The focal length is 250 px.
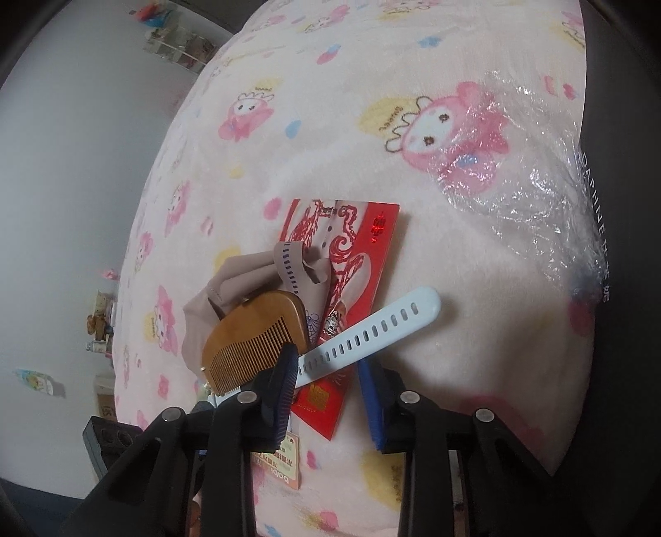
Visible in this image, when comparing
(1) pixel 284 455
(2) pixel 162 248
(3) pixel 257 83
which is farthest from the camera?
(2) pixel 162 248

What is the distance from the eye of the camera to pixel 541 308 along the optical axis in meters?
0.079

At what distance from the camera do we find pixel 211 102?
10.41 inches

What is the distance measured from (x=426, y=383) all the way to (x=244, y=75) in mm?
387

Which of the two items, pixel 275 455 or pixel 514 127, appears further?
pixel 275 455

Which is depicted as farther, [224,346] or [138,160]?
[138,160]

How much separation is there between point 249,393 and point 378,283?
3.02 inches

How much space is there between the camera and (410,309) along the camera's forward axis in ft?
0.302

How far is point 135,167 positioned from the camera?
132.7 cm

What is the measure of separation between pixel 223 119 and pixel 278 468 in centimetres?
36.3

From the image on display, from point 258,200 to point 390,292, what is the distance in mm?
137

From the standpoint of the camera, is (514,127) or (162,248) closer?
(514,127)

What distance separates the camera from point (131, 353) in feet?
1.084

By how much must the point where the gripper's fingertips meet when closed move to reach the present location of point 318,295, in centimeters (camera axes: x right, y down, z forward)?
(-0.6, -3.0, 0.5)

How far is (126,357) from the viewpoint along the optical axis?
0.358 metres

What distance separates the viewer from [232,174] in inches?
8.96

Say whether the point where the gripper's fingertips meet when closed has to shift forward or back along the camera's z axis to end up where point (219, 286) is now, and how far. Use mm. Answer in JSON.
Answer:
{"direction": "forward", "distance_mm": 31}

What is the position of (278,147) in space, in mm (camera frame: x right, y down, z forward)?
(-41, -116, 194)

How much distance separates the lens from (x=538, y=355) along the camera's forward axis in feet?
0.252

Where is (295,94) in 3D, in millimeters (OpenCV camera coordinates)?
(-31, -183, 197)

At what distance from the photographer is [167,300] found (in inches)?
10.61

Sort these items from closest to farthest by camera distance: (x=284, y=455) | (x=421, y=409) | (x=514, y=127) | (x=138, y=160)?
(x=421, y=409)
(x=514, y=127)
(x=284, y=455)
(x=138, y=160)

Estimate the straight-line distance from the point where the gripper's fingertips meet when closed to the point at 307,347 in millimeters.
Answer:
12

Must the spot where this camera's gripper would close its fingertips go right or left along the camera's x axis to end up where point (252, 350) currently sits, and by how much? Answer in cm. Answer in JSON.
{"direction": "left", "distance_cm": 4.8}

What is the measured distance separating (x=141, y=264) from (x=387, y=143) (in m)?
0.437

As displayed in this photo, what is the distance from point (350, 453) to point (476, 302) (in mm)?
104

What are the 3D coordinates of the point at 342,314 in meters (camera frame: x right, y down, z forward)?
(0.008, 0.016, 0.129)
